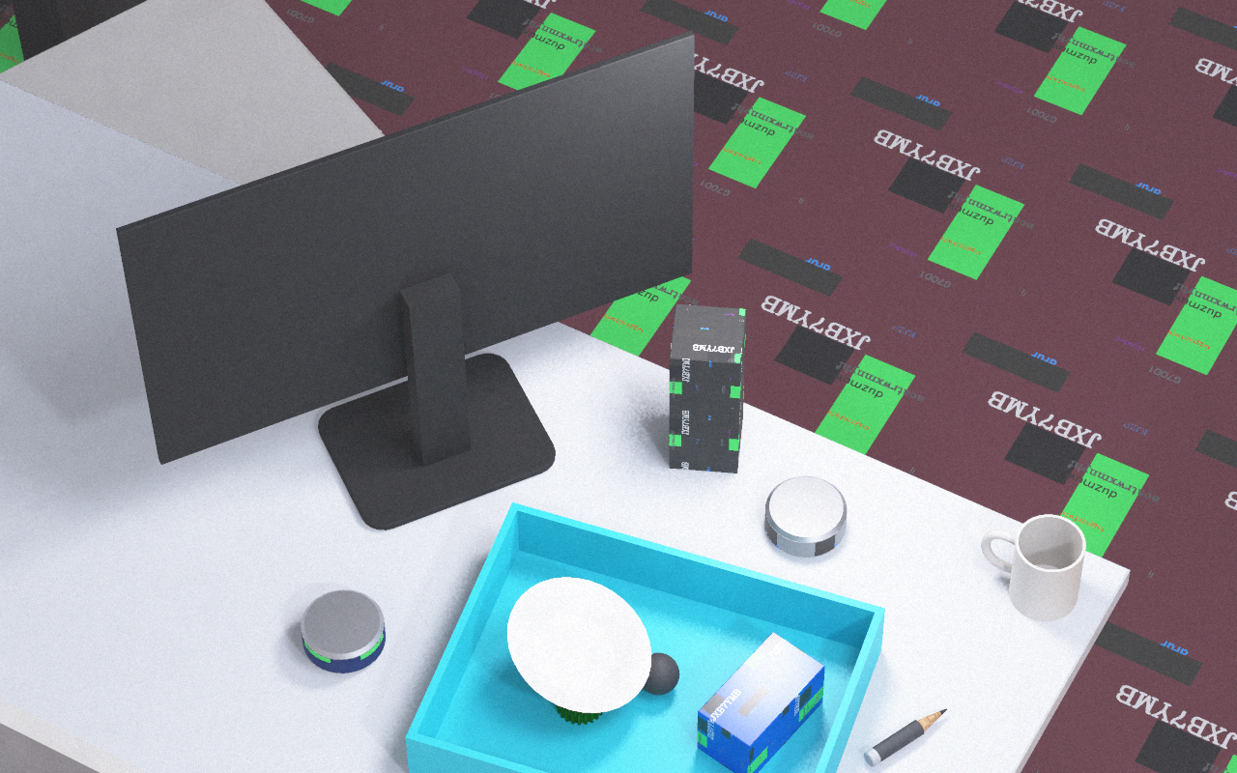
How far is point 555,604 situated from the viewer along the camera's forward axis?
3696mm

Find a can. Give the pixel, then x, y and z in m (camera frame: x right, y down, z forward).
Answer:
(343, 631), at (-0.279, 0.249, 3.721)

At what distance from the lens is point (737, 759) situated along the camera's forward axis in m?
3.628

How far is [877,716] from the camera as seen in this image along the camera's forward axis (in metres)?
3.695

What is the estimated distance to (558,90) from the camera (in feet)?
11.645

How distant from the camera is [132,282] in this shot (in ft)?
11.456

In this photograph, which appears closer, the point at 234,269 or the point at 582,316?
the point at 234,269

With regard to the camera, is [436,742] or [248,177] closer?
[436,742]

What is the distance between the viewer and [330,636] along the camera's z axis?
3718 mm

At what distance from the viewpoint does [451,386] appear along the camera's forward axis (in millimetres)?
3791

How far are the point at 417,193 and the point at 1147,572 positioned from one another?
1.395 metres

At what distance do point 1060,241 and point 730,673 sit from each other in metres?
1.374

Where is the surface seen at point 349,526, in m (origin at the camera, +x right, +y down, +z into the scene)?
(-0.282, 0.146, 3.843)

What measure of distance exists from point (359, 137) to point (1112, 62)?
122.1 cm

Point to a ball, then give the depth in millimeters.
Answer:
(662, 674), 3679 millimeters

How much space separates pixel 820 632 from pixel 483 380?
481mm

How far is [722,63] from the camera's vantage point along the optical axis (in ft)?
16.787

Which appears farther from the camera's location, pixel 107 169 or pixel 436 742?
pixel 107 169

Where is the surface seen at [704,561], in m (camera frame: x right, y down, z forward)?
(0.087, 0.178, 3.721)
